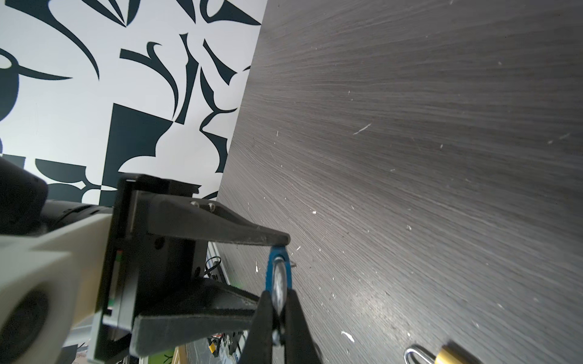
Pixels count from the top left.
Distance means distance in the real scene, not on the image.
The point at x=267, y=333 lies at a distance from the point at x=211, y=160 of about twenty-six inches.
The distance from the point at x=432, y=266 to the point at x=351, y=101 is seven inches.
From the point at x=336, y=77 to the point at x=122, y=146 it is twenty-two inches.
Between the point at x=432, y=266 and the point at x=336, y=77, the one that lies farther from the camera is the point at x=336, y=77.
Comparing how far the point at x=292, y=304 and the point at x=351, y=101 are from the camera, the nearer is the point at x=292, y=304.
